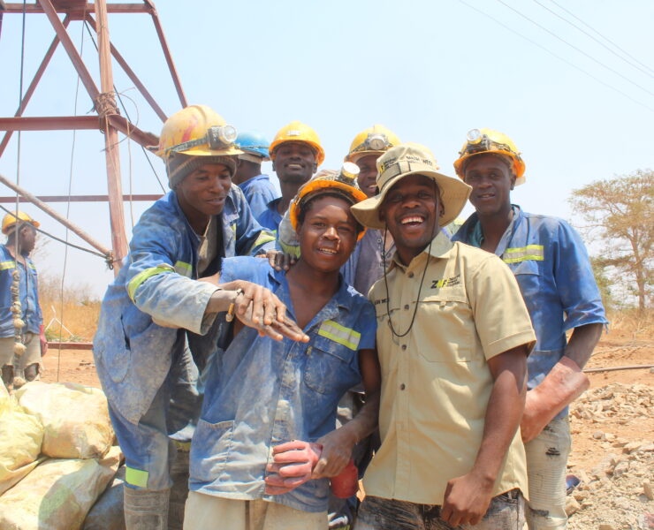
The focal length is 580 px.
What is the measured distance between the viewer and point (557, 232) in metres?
2.96

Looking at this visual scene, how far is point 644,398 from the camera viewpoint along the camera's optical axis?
8.27m

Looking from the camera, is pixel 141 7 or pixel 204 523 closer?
pixel 204 523

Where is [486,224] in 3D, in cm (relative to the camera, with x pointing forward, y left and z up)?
(329, -91, 23)

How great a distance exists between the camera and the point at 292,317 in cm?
249

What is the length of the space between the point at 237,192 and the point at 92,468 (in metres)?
1.97

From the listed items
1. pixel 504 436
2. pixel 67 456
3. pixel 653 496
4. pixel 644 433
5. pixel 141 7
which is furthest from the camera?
pixel 141 7

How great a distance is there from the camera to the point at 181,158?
9.59 ft

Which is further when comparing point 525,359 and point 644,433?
point 644,433

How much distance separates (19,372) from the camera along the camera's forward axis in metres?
7.00

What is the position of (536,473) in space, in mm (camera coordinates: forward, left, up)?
(2836, -1031, -1027)

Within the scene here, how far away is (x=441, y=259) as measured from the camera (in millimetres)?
2416

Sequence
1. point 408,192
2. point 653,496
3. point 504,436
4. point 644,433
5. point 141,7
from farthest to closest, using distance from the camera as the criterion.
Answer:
point 141,7 > point 644,433 > point 653,496 > point 408,192 > point 504,436

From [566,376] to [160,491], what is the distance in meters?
2.14

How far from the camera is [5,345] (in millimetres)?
7535

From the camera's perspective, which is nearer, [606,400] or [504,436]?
[504,436]

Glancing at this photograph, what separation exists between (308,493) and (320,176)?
1408 millimetres

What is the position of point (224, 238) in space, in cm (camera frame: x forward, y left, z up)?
(316, 56, 14)

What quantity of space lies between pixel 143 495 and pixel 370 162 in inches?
99.8

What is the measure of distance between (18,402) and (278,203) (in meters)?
2.23

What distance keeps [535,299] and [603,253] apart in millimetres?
18607

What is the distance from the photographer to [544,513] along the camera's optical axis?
9.34 feet

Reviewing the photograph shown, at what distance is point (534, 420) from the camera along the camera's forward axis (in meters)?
2.54
